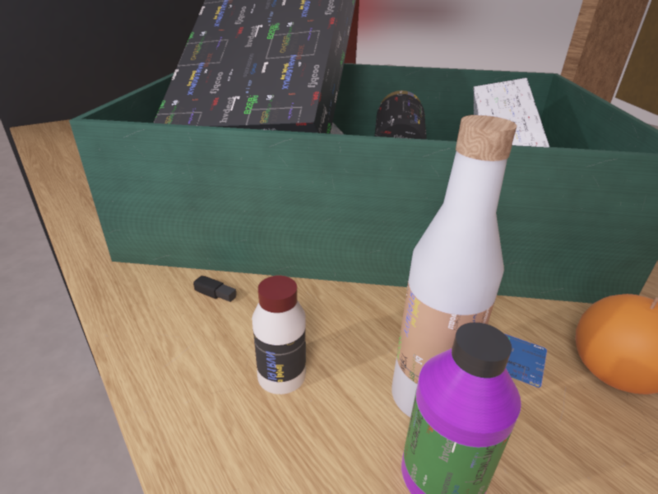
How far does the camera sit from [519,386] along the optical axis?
0.37 meters

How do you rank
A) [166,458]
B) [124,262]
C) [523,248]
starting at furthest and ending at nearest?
[124,262], [523,248], [166,458]

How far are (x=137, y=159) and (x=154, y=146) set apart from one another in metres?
0.03

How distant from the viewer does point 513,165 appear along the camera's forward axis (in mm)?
398

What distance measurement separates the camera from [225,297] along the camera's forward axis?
0.45 m

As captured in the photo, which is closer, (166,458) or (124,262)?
(166,458)

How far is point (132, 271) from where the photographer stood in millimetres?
498

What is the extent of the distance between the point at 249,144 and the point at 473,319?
0.26m

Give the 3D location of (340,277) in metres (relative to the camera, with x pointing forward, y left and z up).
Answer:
(0.489, -0.014, -0.035)

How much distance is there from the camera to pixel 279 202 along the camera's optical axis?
1.462 feet

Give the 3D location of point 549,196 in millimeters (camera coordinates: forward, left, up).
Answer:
(410, -212, 49)

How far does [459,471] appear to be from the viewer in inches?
9.93

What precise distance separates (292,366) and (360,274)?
16.7 cm

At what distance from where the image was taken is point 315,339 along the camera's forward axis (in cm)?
41.3

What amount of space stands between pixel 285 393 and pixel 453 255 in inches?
7.48

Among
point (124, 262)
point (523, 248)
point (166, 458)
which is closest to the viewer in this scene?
point (166, 458)

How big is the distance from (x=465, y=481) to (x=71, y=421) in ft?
4.28

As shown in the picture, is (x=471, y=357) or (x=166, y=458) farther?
(x=166, y=458)

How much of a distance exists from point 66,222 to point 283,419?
0.45 m

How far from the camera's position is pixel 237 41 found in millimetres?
499

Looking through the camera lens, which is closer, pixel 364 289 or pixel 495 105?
pixel 364 289

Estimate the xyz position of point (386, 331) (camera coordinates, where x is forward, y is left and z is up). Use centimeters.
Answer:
(42.5, -5.7, -8.4)

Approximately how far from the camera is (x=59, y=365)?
137.8 centimetres
